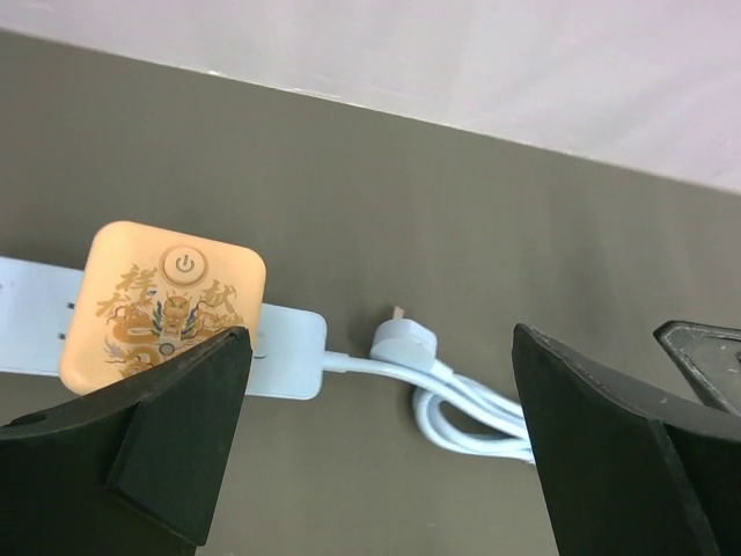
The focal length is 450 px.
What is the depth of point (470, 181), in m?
0.341
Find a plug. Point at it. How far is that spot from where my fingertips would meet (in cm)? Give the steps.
Where the fingertips would meet: at (379, 337), depth ≈ 14.9 cm
Plug: at (402, 342), depth ≈ 24.8 cm
Forward = object depth - fingertip depth = 24.8 - 14.9 = 9.9 cm
Right of the fingertips ≈ 1.3 cm
Down from the fingertips ≈ 1.6 cm
Total distance = √(forward² + right² + down²) = √(9.9² + 1.3² + 1.6²) = 10.1 cm
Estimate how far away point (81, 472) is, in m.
0.068
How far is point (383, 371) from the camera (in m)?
0.246
